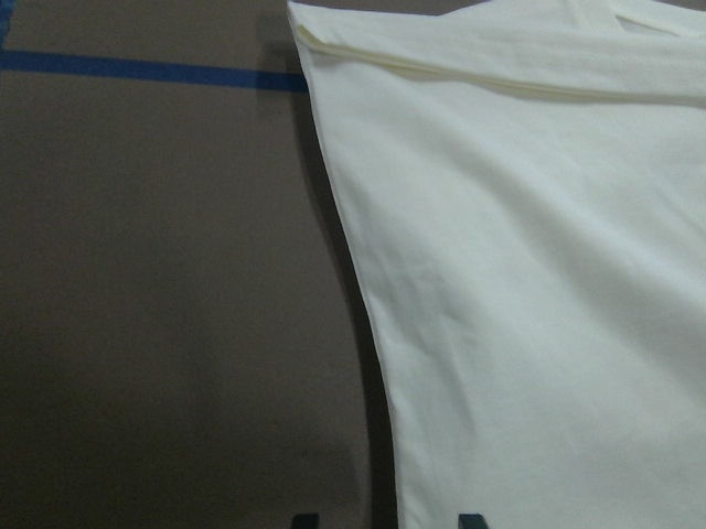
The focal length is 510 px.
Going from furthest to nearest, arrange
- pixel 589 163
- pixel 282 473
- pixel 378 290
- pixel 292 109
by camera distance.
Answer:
pixel 589 163
pixel 292 109
pixel 378 290
pixel 282 473

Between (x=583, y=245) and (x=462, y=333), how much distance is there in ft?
0.254

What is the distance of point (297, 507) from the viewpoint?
7.29 inches

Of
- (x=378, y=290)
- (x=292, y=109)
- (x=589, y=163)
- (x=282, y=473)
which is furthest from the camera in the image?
(x=589, y=163)

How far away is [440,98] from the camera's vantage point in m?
0.252

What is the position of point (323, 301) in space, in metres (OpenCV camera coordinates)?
(-0.012, 0.014, 0.211)

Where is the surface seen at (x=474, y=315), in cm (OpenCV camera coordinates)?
(5.2, 2.1, 22.1)

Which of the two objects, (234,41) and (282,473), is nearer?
(282,473)

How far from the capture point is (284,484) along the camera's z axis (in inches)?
7.35

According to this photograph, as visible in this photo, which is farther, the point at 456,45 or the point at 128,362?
the point at 456,45

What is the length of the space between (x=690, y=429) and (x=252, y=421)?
190 millimetres

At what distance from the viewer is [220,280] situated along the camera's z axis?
20.5cm

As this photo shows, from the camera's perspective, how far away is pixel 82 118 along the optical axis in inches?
8.44

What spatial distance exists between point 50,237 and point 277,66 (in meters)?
0.125

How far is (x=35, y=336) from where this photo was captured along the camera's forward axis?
0.185 meters

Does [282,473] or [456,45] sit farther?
[456,45]

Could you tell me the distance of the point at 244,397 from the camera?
0.634 ft

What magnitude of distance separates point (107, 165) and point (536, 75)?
0.213 metres

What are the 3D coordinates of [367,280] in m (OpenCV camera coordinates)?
(0.006, 0.005, 0.216)

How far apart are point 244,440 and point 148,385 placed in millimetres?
40

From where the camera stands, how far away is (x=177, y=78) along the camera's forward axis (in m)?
0.229

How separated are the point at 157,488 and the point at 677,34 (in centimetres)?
36.1

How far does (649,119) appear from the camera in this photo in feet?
0.903
